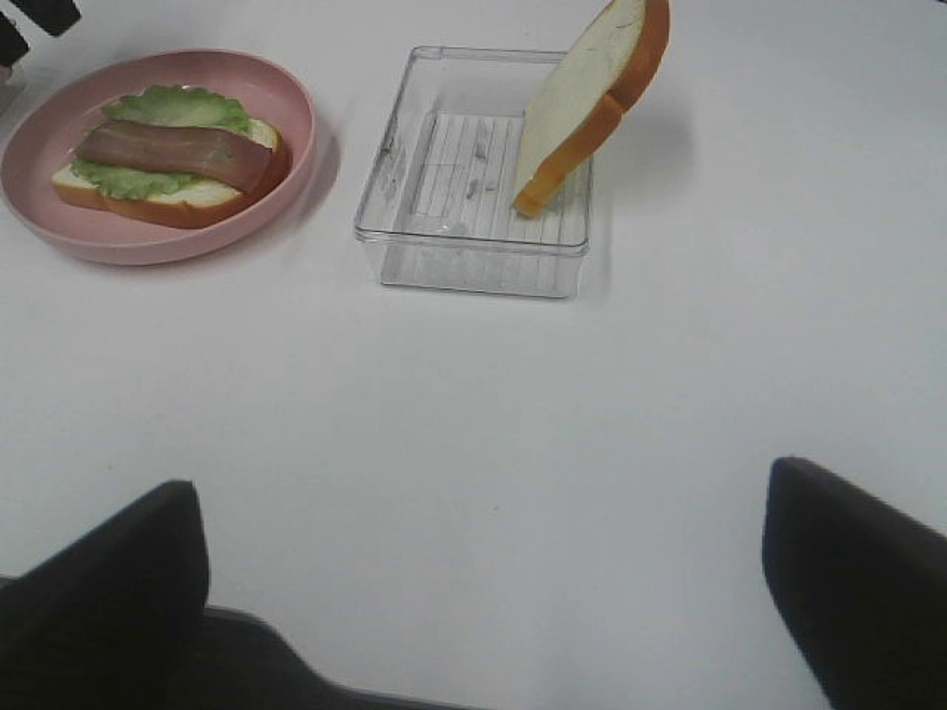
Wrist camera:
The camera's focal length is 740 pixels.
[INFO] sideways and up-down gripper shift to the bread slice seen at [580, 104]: Right by 6.9 centimetres; up by 4.0 centimetres.
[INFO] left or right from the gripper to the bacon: Left.
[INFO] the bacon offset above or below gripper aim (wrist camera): Up by 0.7 centimetres.
